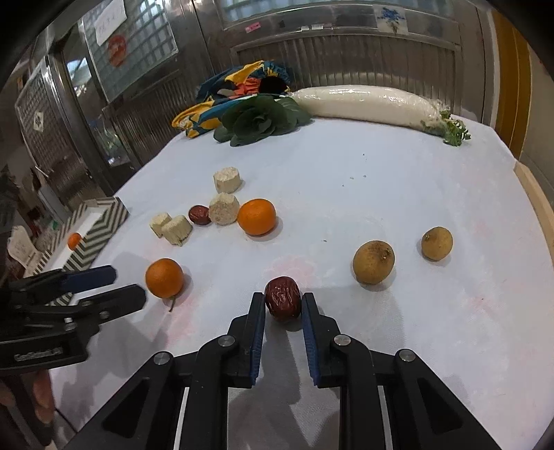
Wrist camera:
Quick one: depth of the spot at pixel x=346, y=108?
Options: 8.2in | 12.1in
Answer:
12.1in
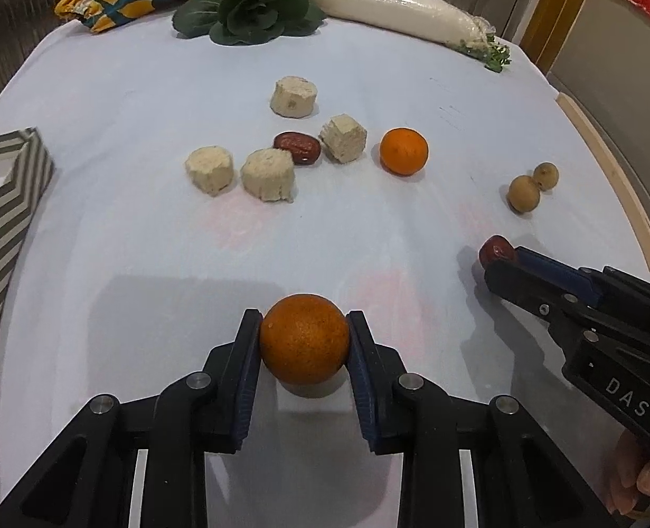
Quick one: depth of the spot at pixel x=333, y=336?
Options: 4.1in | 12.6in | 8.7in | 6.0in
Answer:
4.1in
